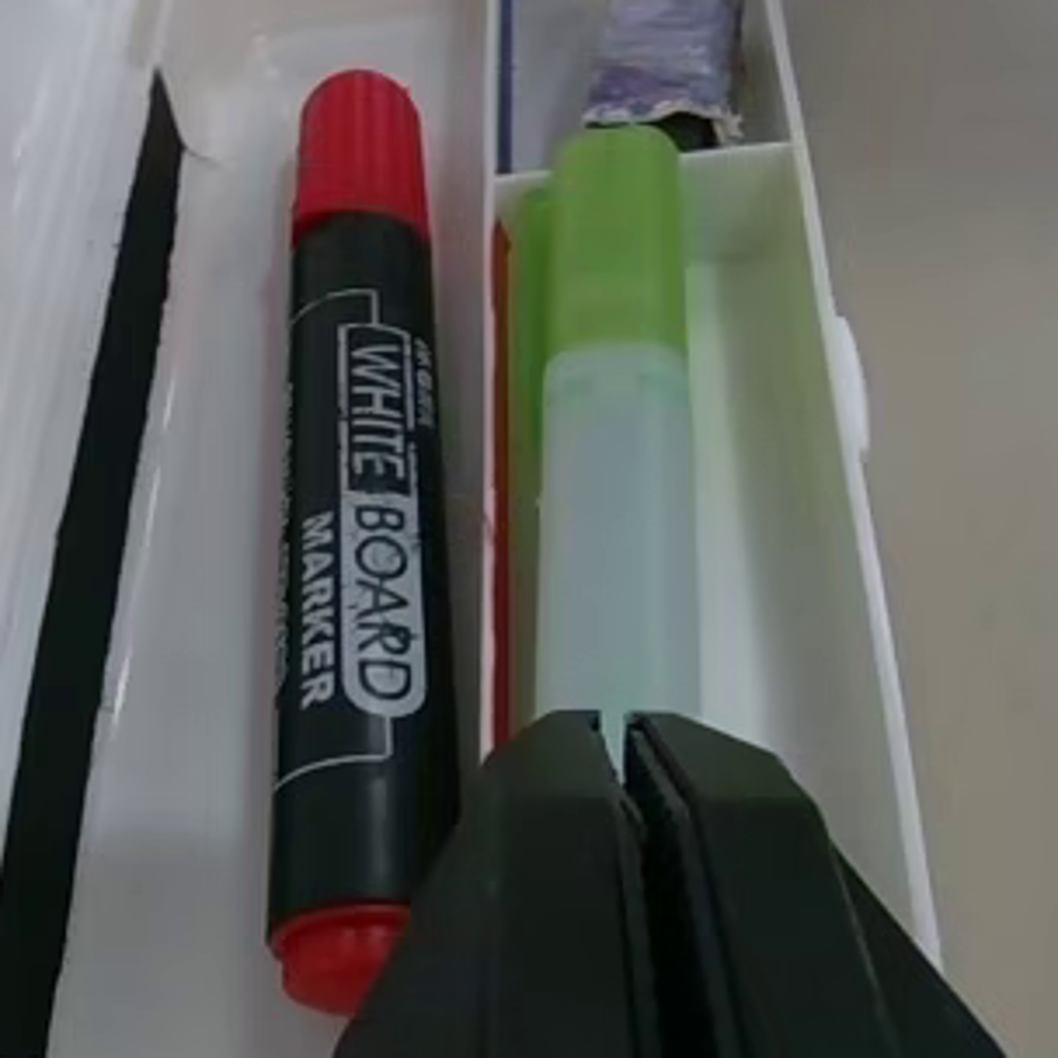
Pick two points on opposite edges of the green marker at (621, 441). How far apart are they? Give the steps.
Real span ~ 1.5 cm
Endpoints: (541, 441), (690, 441)
Span in the image = 690 - 541 = 149 px
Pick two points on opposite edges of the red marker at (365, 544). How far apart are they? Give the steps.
Real span ~ 1.6 cm
Endpoints: (287, 542), (443, 547)
Span in the image = sqrt((443 - 287)**2 + (547 - 542)**2) = 156 px
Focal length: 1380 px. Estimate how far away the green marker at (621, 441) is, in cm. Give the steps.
Depth = focal length * real span / span in the image = 1380 * 1.5 / 149 = 13.9 cm
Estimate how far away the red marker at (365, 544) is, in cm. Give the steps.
Depth = focal length * real span / span in the image = 1380 * 1.6 / 156 = 14.2 cm
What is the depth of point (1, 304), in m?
0.158
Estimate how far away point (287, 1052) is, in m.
0.127
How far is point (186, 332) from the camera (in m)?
0.174
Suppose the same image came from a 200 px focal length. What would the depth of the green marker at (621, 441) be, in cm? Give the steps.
Depth = focal length * real span / span in the image = 200 * 1.5 / 149 = 2.0 cm
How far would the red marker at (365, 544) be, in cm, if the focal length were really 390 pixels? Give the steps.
Depth = focal length * real span / span in the image = 390 * 1.6 / 156 = 4.0 cm
